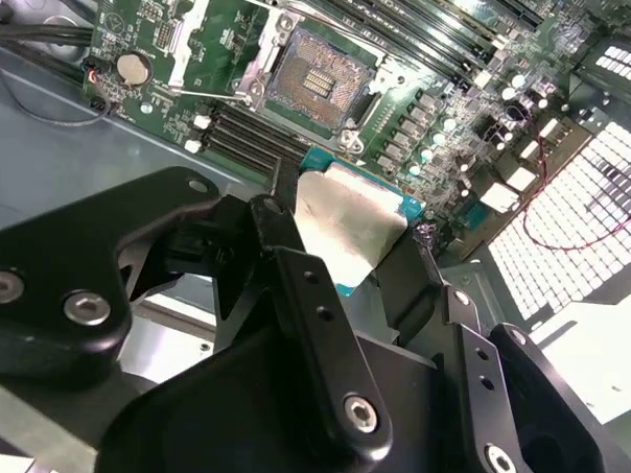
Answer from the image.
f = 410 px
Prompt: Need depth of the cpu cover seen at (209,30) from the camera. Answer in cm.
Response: Its depth is about 26.2 cm.

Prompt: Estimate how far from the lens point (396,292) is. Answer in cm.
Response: Roughly 13.6 cm from the viewpoint.

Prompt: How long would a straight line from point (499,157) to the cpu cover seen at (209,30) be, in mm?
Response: approx 221 mm

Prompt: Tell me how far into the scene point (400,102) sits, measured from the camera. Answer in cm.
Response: Roughly 28.4 cm.

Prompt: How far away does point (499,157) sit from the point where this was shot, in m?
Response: The depth is 0.304 m.

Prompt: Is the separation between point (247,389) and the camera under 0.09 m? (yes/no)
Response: Yes

